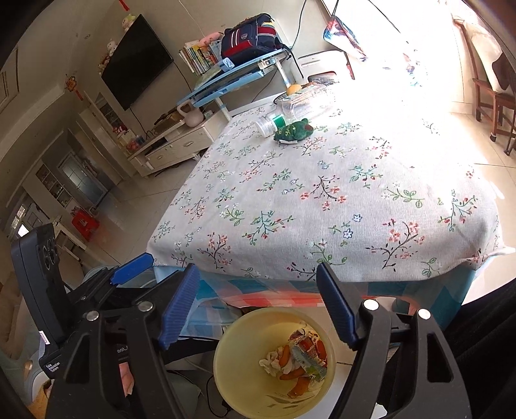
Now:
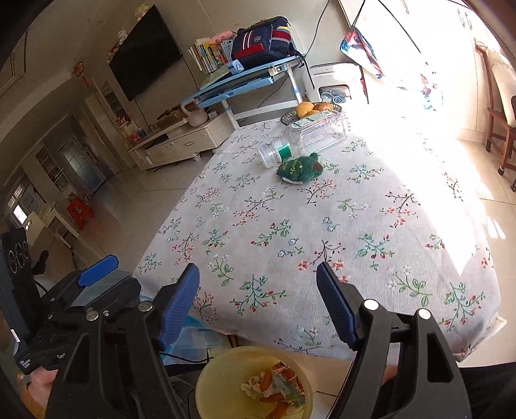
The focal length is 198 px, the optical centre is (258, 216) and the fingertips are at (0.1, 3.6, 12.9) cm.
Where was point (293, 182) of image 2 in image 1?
[289, 142]
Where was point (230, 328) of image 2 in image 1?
[244, 269]
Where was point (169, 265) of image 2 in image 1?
[183, 226]
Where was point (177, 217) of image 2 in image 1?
[187, 190]
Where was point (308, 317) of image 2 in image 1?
[315, 231]
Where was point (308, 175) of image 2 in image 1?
[300, 133]
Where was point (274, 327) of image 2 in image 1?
[286, 249]
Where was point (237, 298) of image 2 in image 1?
[249, 232]
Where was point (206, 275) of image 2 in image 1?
[219, 222]
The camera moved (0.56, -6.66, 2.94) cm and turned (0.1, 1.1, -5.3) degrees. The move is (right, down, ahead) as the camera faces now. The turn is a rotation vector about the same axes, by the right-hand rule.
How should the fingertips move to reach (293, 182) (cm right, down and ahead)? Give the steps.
Same point in image 1: (289, 142)
Lens distortion: too large to triangulate
Depth ≈ 27.8 cm
Right of the camera ≈ 5.1 cm
Down from the camera ≈ -5.0 cm
From the fingertips = (right, down, depth) - fingertips = (5.1, -5.0, 27.8) - (0.1, 3.6, 12.9) = (5.0, -8.6, 14.9) cm
Would the fingertips close on that exact spot? no
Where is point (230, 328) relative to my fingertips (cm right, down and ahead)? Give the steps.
Same point in image 1: (244, 269)
Lens distortion: too large to triangulate
Depth ≈ 19.6 cm
Right of the camera ≈ -3.2 cm
Down from the camera ≈ 12.6 cm
From the fingertips = (right, down, depth) - fingertips = (-3.2, 12.6, 19.6) - (0.1, 3.6, 12.9) = (-3.3, 9.0, 6.7) cm
Would the fingertips close on that exact spot? no
